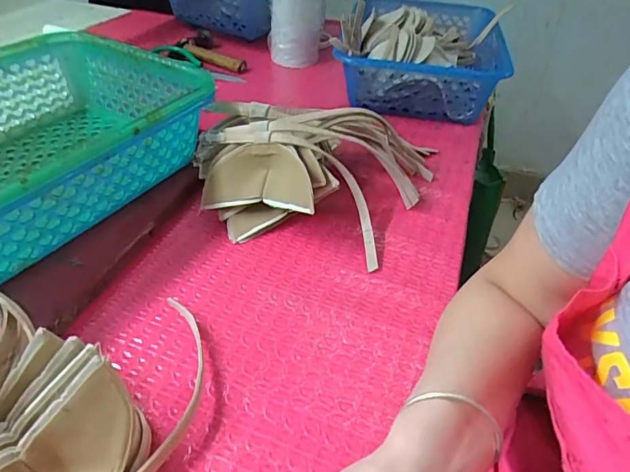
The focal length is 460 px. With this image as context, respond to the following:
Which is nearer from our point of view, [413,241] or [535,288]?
[535,288]

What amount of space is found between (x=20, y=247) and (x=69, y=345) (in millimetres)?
166

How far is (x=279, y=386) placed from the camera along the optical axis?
14.46 inches

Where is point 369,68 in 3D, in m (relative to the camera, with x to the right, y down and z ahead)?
(0.078, -0.240, 0.662)

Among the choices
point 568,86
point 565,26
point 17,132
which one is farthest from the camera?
point 568,86

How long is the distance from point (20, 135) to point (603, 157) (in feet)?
2.05

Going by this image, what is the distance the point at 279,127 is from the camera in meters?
0.49

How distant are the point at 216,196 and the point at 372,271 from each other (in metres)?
0.19

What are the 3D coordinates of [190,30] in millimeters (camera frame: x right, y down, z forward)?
(-243, -401, 903)

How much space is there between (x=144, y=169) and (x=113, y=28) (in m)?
0.48

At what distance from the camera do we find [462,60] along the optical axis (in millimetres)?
799

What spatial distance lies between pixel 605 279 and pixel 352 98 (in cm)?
50.9

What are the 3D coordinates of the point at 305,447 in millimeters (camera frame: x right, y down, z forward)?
(-7, 152, 331)

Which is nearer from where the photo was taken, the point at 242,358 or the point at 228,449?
the point at 228,449

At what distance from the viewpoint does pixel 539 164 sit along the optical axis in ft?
5.92

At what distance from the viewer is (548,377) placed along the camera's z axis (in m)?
0.26

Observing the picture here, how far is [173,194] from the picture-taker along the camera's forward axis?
21.87 inches

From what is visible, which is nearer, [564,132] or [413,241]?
[413,241]

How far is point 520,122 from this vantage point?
163.4 centimetres

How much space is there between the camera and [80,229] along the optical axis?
452mm

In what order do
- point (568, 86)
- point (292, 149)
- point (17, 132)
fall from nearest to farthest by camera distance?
point (292, 149) → point (17, 132) → point (568, 86)

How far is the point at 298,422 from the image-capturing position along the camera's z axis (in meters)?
0.34

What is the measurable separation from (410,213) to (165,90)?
0.33 m
